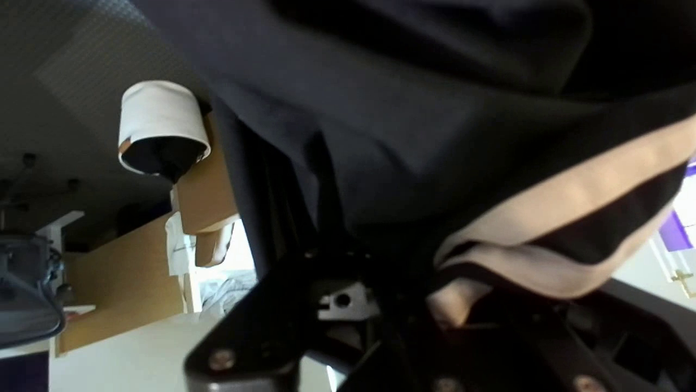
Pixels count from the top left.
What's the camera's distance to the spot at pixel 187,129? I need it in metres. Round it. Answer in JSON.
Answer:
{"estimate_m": 1.87}
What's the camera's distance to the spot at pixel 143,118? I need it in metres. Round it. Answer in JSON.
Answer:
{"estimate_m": 1.82}
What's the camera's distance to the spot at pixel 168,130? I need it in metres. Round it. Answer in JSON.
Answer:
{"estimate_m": 1.82}
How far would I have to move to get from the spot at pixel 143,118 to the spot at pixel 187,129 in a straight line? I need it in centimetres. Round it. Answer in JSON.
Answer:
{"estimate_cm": 19}
